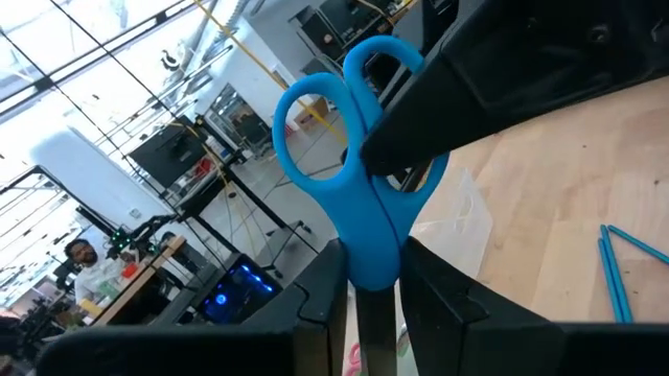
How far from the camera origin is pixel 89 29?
11.368ft

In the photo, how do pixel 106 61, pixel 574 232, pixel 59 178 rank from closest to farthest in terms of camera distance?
pixel 574 232 → pixel 59 178 → pixel 106 61

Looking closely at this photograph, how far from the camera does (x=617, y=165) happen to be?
0.360 meters

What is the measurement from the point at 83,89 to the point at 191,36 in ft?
5.148

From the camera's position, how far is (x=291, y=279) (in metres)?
2.770

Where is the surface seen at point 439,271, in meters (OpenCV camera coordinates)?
(0.024, 0.019, 0.080)

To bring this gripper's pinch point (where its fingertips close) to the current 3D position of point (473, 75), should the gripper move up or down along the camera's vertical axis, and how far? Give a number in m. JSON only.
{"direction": "up", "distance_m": 0.051}

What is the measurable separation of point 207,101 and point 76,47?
5.004ft

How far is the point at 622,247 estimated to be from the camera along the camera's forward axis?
29.2 centimetres

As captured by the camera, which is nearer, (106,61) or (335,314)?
(335,314)

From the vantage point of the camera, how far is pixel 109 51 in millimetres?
3692

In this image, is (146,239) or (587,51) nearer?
(587,51)

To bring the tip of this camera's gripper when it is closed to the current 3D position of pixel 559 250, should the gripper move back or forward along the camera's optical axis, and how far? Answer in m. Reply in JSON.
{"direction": "forward", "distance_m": 0.222}

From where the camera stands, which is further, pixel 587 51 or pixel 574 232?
pixel 574 232

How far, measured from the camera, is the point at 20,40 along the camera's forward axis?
3.227 metres

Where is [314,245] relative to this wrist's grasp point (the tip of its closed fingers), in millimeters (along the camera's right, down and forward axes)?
(-210, 456, 2838)

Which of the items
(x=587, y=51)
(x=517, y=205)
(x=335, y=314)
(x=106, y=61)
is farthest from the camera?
(x=106, y=61)

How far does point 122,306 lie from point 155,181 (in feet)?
2.578

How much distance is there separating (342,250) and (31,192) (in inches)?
162.58

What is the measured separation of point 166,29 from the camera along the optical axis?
13.836 feet

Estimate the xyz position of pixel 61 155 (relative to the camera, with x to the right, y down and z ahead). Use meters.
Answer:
(-2.647, -0.348, 3.213)

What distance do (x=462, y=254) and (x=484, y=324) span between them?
0.334m

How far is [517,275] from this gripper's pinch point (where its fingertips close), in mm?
298

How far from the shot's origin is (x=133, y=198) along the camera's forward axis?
11.173 feet

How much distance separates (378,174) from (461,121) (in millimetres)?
28

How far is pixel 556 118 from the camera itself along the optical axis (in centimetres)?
49.4

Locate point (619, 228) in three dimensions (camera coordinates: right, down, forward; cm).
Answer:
(25.9, 3.4, 30.8)
